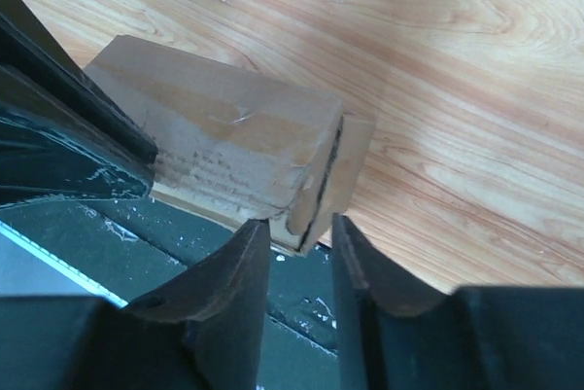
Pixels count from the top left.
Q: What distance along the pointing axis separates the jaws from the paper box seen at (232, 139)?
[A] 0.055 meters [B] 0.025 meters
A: [B]
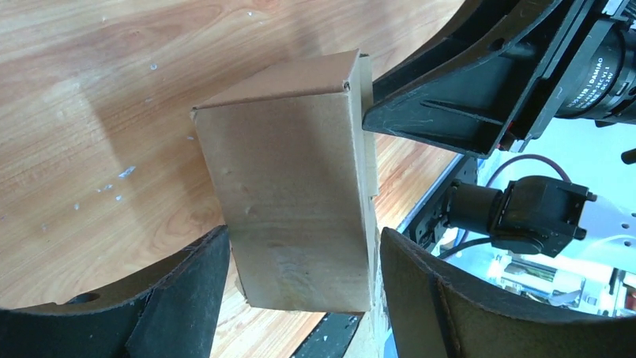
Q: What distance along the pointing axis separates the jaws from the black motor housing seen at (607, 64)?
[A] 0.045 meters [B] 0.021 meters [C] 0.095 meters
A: [C]
